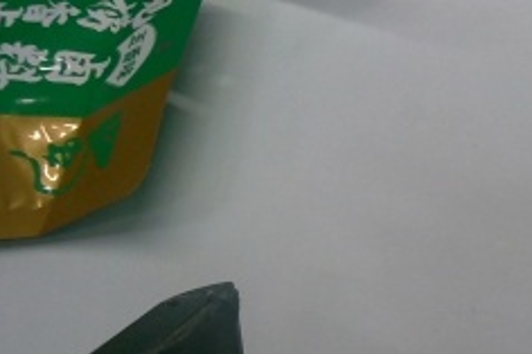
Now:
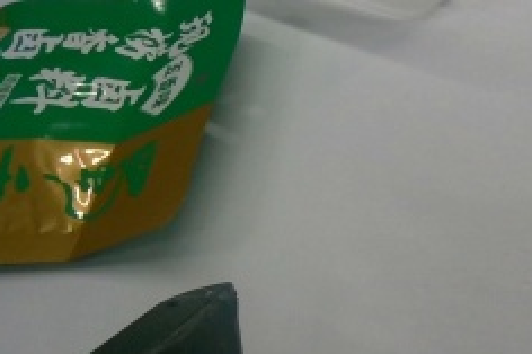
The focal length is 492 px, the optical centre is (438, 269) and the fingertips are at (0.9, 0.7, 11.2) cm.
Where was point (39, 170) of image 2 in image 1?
[5, 146]
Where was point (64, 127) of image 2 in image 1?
[28, 102]
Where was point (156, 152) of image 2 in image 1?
[121, 124]
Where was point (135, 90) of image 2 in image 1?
[100, 62]
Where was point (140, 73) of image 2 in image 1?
[105, 45]
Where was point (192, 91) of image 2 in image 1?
[155, 60]
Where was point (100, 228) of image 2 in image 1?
[69, 202]
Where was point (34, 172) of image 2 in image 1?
[0, 149]
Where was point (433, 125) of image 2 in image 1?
[409, 89]
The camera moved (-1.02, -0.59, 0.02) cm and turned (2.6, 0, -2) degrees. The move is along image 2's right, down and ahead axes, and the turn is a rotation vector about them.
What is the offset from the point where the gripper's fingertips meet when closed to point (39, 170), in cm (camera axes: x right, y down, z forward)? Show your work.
In image 1: (5, 146)
Lens distortion: small
With the camera's turn undone = (5, 146) rotated by (-2.6, 0, 2) degrees = (14, 155)
Parallax in x = 14 − 39 = -25 px
Pixels from centre = 14 − 438 = -424 px
Depth = (focal length × move right − pixels from centre × move ahead) / parallax = (492 × (-1.02) − (-424) × 0.02) / (-25) = (-501.84 − (-8.48)) / (-25) = -493.36 / (-25) = 19.7 cm
Right of the camera ≈ -16.2 cm
Down from the camera ≈ -4.1 cm
Offset = (right, down, depth) − fingertips = (-16.2, -4.1, 19.7) − (0.9, 0.7, 11.2) = (-17.1, -4.8, 8.5) cm
Between the fingers? no
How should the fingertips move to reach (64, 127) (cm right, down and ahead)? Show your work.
In image 1: (28, 102)
Lens distortion: small
With the camera's turn undone = (28, 102) rotated by (-2.6, 0, 2) degrees = (40, 113)
Parallax in x = 40 − 64 = -24 px
Pixels from centre = 40 − 438 = -398 px
Depth = (focal length × move right − pixels from centre × move ahead) / parallax = (492 × (-1.02) − (-398) × 0.02) / (-24) = (-501.84 − (-7.96)) / (-24) = -493.88 / (-24) = 20.6 cm
Right of the camera ≈ -15.9 cm
Down from the camera ≈ -6.0 cm
Offset = (right, down, depth) − fingertips = (-15.9, -6.0, 20.6) − (0.9, 0.7, 11.2) = (-16.8, -6.7, 9.4) cm
Between the fingers? no
